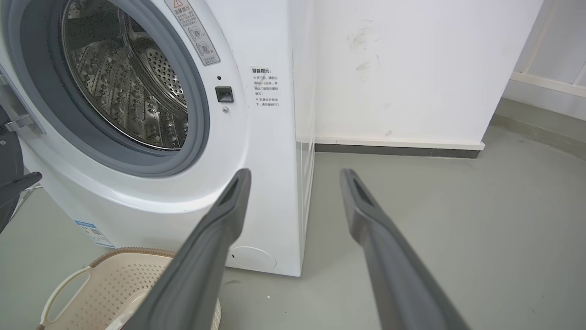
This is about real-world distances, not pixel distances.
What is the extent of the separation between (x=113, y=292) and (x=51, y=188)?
285 millimetres

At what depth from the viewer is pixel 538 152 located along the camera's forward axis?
94.4 centimetres

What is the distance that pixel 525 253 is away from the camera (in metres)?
0.588

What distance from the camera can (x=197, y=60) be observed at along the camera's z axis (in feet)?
0.970

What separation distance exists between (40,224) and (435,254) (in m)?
1.296

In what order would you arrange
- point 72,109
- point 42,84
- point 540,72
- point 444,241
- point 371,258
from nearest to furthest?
1. point 371,258
2. point 42,84
3. point 72,109
4. point 444,241
5. point 540,72

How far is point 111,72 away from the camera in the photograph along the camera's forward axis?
0.601m

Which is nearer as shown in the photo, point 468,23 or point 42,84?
point 42,84

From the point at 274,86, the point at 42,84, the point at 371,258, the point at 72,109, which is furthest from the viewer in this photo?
the point at 72,109

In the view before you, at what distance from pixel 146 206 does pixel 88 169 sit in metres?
0.144

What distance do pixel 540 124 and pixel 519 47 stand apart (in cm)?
63.4

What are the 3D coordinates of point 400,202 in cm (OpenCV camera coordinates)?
(37.8, 14.0, 77.7)

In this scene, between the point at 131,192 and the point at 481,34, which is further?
the point at 481,34

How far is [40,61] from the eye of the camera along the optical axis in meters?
0.364

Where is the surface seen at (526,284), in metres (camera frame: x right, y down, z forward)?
(0.586, 0.307, 0.524)

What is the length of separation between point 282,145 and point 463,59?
777 millimetres

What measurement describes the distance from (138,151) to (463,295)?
0.831 m

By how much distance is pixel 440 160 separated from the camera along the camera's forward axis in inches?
37.19

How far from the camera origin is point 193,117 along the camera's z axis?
345 millimetres

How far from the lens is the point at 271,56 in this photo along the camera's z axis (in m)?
0.259

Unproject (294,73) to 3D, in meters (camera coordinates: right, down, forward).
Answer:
(0.004, -0.109, 0.278)

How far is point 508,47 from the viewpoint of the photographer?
681mm

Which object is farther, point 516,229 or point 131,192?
point 516,229
